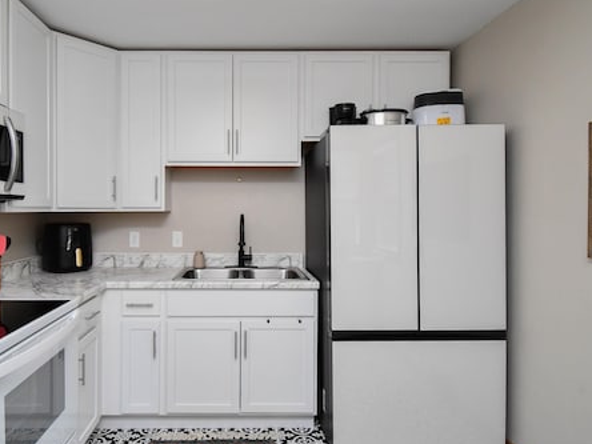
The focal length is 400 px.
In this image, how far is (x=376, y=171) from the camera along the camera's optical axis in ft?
6.83

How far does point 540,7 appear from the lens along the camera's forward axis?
1987 mm

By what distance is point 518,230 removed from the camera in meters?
2.17

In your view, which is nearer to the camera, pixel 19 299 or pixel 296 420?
pixel 19 299

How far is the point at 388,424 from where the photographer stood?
2.15 metres

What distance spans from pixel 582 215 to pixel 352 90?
140cm

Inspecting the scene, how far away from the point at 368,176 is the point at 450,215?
45 cm

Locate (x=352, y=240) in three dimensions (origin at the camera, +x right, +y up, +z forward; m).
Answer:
(0.28, -0.09, 2.09)

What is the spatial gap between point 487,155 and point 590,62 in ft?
1.76

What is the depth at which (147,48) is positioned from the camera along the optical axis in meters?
2.43

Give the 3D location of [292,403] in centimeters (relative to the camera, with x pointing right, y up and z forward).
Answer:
(-3, -104, 231)

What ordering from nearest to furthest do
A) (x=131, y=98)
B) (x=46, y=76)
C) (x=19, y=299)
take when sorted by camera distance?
(x=19, y=299), (x=46, y=76), (x=131, y=98)

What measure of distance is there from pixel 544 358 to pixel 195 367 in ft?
5.70

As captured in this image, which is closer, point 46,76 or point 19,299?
point 19,299

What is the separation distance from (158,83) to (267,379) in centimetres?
194

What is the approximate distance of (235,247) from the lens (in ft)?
9.48

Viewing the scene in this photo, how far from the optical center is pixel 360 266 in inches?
82.5

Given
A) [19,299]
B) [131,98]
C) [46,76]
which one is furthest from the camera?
[131,98]

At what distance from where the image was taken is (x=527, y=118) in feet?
6.84

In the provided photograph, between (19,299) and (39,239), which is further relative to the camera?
(39,239)

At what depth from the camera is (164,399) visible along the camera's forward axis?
2.21 m

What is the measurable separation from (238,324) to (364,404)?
0.78m

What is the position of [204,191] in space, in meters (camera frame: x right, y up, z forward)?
(-0.68, 0.23, 2.84)
